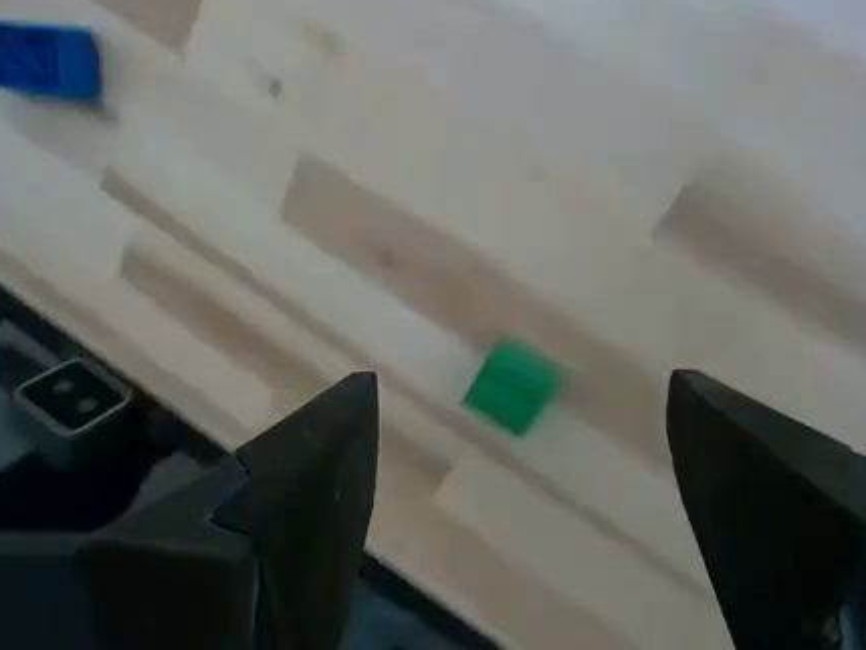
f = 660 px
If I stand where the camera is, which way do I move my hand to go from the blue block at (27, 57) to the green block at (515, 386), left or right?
right
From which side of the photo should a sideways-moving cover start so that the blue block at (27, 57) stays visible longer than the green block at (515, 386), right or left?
right
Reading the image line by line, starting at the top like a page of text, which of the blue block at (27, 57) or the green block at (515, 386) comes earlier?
the blue block
